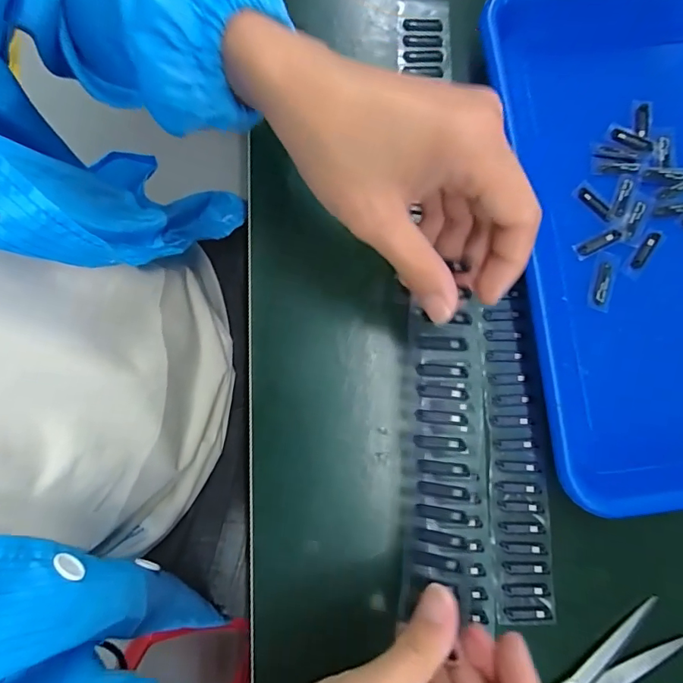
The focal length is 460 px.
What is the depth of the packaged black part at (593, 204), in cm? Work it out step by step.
Edges: (578, 190), (610, 218)
Physical size ≈ 2.8 cm
Apparent size = sqrt((610 - 578)^2 + (218 - 190)^2) = 43 px
Distance = focal length * physical size / apparent size = 460 * 2.8 / 43 = 30.0 cm
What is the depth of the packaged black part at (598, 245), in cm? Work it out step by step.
Edges: (577, 254), (620, 232)
Physical size ≈ 3.1 cm
Apparent size = sqrt((620 - 577)^2 + (254 - 232)^2) = 48 px
Distance = focal length * physical size / apparent size = 460 * 3.1 / 48 = 29.7 cm
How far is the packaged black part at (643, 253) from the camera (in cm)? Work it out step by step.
Edges: (657, 232), (633, 269)
Physical size ≈ 2.8 cm
Apparent size = sqrt((657 - 633)^2 + (269 - 232)^2) = 44 px
Distance = focal length * physical size / apparent size = 460 * 2.8 / 44 = 29.3 cm
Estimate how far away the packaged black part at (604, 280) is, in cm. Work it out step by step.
Edges: (612, 257), (599, 308)
Physical size ≈ 3.3 cm
Apparent size = sqrt((612 - 599)^2 + (308 - 257)^2) = 53 px
Distance = focal length * physical size / apparent size = 460 * 3.3 / 53 = 28.6 cm
